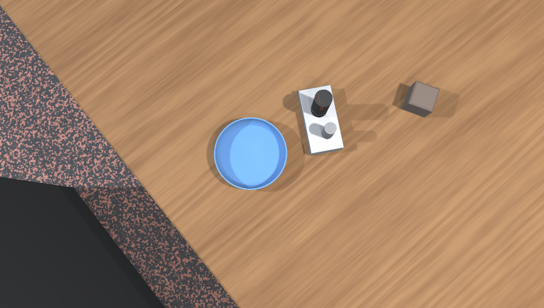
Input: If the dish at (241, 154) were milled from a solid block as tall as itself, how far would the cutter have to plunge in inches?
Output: 0.5in
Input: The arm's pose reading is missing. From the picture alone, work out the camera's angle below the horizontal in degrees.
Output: 81°
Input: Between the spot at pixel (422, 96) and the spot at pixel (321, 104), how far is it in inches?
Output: 4.1in
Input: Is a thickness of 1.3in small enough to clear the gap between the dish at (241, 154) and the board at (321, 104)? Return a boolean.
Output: false
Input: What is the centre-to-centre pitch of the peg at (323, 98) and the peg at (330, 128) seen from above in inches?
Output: 1.0in
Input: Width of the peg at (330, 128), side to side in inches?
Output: 0.4in
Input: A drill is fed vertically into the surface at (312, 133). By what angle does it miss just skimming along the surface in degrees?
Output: 90°
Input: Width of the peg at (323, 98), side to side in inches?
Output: 0.6in
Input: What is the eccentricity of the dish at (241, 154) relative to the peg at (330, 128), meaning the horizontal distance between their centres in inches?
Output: 3.0in
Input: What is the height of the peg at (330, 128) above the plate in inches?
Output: 1.0in
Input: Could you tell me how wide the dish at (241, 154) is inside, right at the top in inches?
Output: 2.7in
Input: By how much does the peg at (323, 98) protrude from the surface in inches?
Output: 1.5in
